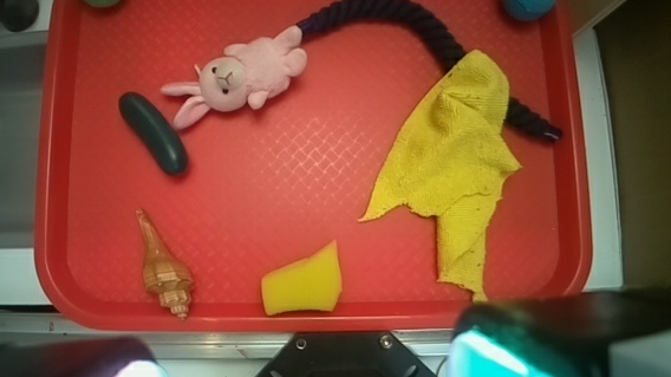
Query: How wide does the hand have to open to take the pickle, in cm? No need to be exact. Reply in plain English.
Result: Around 2 cm, I'd say.
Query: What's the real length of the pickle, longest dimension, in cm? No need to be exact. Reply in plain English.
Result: Estimated 7 cm.
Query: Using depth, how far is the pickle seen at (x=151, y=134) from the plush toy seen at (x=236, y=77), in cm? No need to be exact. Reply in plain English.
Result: My estimate is 7 cm.
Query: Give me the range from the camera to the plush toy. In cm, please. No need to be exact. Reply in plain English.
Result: The camera is 25 cm from the plush toy.
